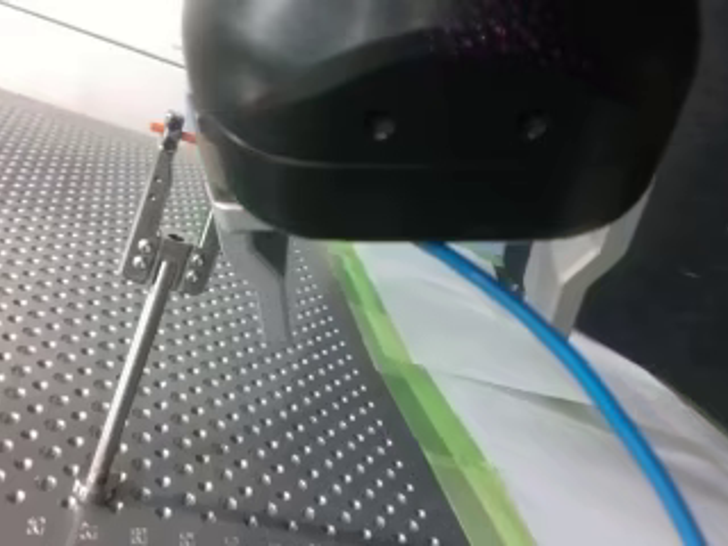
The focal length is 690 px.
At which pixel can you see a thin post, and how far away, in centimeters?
(128, 385), 27.8 centimeters

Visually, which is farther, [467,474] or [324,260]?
[324,260]

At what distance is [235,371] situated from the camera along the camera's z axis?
1.427 ft

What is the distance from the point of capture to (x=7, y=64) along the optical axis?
1189 mm

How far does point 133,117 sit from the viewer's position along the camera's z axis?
129.1 cm

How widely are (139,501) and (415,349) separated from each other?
0.32 m

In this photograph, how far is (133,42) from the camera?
124.5 cm

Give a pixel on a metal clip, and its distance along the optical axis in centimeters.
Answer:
[167, 258], 25.8 centimeters

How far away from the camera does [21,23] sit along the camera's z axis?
1173 mm

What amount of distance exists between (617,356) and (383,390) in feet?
1.50

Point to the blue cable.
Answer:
(576,376)

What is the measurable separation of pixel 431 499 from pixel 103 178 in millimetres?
448

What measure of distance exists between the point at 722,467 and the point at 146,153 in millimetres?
676

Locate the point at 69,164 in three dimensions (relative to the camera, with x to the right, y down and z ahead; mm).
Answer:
(-278, -102, 658)

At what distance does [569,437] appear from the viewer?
0.55 metres

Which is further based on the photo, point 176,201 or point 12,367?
point 176,201

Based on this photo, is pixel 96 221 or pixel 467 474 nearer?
pixel 467 474

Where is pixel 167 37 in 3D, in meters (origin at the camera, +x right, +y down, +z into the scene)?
(-0.355, -0.425, 1.265)

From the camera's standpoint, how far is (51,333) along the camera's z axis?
39.1cm

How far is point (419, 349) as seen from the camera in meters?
0.58
